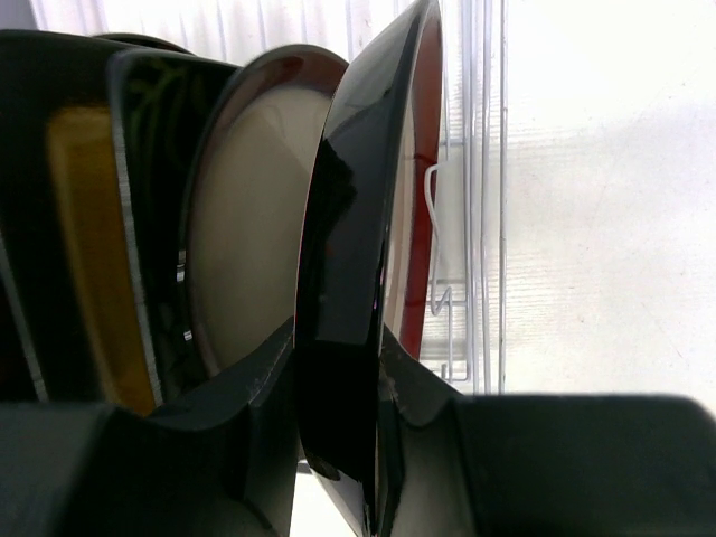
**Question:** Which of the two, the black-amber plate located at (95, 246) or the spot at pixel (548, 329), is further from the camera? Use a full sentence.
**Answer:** Of the black-amber plate located at (95, 246) and the spot at pixel (548, 329), the more remote from the camera is the spot at pixel (548, 329).

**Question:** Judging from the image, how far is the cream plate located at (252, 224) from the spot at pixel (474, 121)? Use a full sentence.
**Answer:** The real-world distance between the cream plate located at (252, 224) and the spot at pixel (474, 121) is approximately 204 mm.

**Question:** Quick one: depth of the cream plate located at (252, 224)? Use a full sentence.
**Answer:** The distance between the lens and the cream plate located at (252, 224) is 152 mm.

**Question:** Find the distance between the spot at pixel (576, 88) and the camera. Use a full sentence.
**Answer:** The camera sees the spot at pixel (576, 88) at a depth of 275 mm.

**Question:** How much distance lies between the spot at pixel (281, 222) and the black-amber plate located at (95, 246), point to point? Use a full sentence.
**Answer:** As the crow flies, the spot at pixel (281, 222) to the black-amber plate located at (95, 246) is 76 mm.

